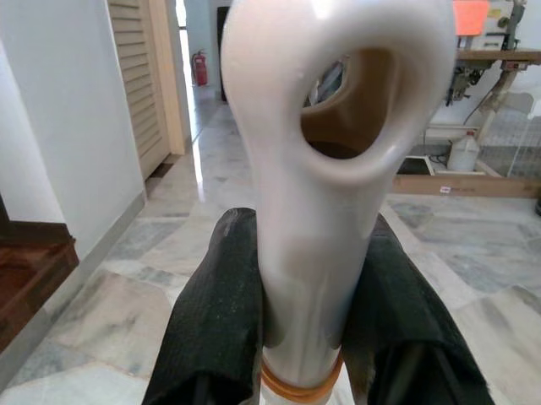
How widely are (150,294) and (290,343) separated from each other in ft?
3.930

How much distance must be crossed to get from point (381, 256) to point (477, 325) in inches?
48.05

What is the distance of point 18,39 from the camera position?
2.954 feet

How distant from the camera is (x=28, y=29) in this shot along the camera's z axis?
36.53 inches

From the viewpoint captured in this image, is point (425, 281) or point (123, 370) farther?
point (123, 370)

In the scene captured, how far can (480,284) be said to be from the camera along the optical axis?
123.0 cm

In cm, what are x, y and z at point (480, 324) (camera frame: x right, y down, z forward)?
(63.8, 38.4, 107.0)

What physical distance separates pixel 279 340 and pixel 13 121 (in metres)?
1.148

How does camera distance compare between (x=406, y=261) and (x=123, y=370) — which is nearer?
(x=406, y=261)

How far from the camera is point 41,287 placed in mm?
991

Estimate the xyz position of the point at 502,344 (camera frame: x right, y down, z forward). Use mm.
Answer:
(665, 421, 1008)

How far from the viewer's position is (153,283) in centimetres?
121.4

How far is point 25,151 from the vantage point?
0.975 meters

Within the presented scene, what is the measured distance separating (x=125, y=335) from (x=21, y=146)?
0.620 m

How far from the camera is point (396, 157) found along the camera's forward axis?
0.198 ft

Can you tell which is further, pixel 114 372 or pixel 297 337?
pixel 114 372

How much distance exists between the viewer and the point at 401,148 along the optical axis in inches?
2.41

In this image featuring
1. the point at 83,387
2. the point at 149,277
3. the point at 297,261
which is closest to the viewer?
the point at 297,261

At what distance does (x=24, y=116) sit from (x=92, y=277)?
0.588 metres

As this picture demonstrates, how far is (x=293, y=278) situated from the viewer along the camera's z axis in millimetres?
63

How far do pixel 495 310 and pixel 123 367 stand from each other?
1152mm

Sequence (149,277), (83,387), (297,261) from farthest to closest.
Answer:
(149,277) → (83,387) → (297,261)

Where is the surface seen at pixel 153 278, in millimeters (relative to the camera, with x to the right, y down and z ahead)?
(-438, 277, 1236)
